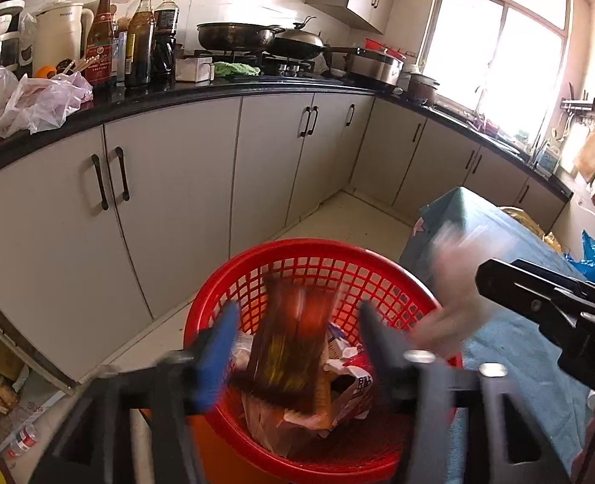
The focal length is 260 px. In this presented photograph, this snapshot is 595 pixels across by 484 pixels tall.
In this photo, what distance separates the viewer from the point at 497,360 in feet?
0.560

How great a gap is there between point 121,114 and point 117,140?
0.054 metres

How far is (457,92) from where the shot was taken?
1549mm

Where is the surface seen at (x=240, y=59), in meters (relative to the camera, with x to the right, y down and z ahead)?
(-0.214, -0.681, 0.791)

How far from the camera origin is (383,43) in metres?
1.611

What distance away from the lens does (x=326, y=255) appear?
252mm

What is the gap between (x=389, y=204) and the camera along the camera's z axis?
174.1 centimetres

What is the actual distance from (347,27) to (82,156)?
2178 mm

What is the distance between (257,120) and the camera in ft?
2.430

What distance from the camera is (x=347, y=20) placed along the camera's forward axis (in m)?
1.391

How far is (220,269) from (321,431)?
0.482ft

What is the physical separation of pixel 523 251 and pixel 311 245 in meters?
0.424

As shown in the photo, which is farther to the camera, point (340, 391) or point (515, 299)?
point (340, 391)

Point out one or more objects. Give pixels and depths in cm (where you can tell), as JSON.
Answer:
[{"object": "blurred brown wrapper", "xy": [288, 346]}, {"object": "red basket", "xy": [215, 295], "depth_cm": 18.5}]

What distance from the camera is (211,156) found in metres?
0.668

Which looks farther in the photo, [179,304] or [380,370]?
[179,304]

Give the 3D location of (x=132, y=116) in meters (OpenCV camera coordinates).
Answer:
(-0.333, -0.250, 0.404)
